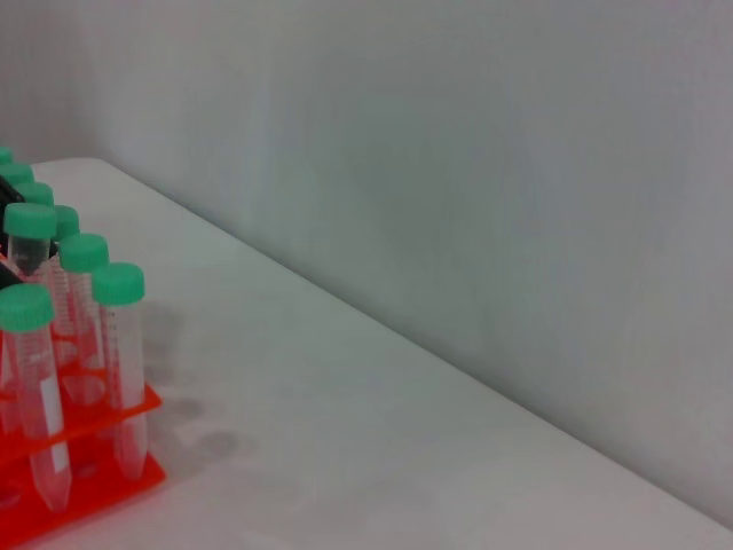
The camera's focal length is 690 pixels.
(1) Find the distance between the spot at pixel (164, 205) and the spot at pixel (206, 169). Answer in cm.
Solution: 7.3
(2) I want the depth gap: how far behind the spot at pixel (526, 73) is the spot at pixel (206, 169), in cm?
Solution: 24.6
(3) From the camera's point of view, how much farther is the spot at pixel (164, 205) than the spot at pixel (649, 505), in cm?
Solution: 28.6
